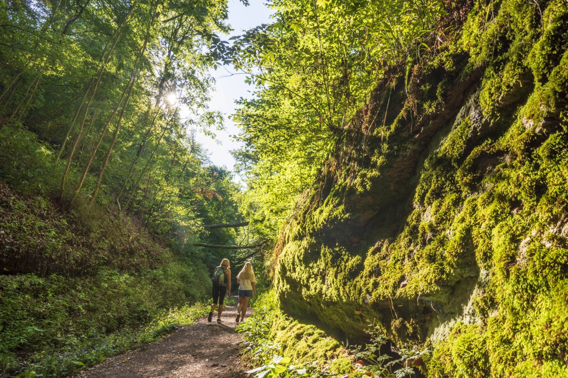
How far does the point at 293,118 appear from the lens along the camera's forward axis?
776cm

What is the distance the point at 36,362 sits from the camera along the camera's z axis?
15.4 feet

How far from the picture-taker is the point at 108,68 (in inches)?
460

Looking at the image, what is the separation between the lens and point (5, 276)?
6.56 metres

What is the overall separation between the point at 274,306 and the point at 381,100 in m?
5.76

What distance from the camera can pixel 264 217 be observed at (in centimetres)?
1528

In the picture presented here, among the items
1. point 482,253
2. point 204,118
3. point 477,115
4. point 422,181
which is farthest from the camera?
point 204,118

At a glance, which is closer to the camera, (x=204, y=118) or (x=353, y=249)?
(x=353, y=249)

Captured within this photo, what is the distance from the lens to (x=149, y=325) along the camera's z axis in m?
8.63

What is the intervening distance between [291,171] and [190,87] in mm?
10356

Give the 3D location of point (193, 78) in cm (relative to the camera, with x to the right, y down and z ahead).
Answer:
(-469, -573, 1424)

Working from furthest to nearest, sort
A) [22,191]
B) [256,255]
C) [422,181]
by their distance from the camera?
1. [256,255]
2. [22,191]
3. [422,181]

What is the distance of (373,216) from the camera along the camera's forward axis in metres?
3.74

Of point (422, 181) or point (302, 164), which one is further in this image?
point (302, 164)

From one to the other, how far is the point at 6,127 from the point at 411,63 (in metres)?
13.4

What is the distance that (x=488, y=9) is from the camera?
7.91ft

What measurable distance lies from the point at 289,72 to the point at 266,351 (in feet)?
18.6

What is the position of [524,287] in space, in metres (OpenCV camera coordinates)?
(1.43, 0.59, 1.64)

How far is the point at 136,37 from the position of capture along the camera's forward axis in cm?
1104

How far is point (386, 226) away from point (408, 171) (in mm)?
740

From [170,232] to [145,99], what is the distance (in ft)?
31.1

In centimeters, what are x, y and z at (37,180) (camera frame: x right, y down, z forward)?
(-861, -29, 962)
